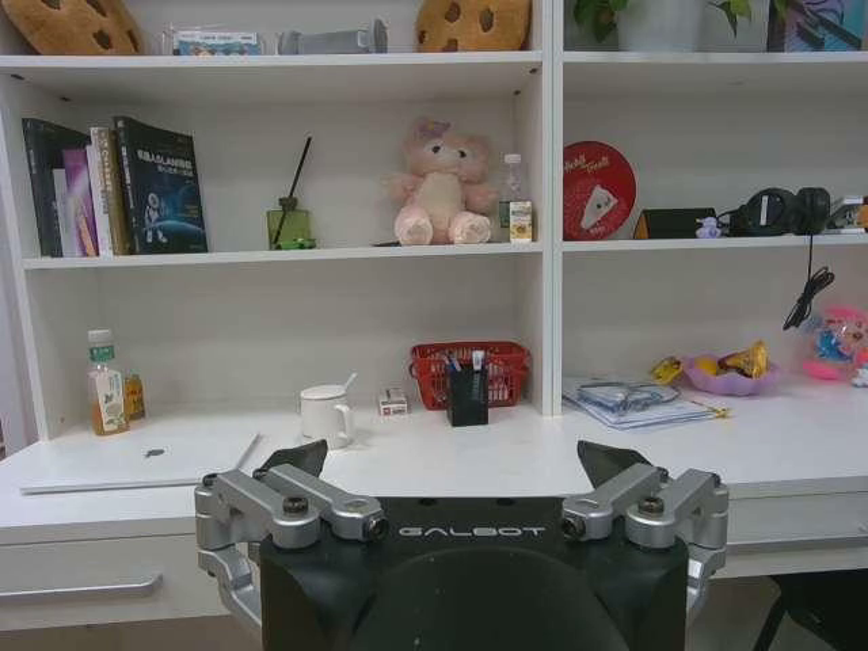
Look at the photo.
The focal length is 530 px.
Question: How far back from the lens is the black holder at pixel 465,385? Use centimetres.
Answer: I'd say 100.5 centimeters.

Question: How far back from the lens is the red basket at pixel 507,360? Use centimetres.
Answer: I'd say 110.2 centimeters.

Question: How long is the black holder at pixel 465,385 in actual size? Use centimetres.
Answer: Somewhere around 11.0 centimeters.

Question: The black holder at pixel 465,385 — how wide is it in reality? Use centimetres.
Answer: It's about 7.5 centimeters across.

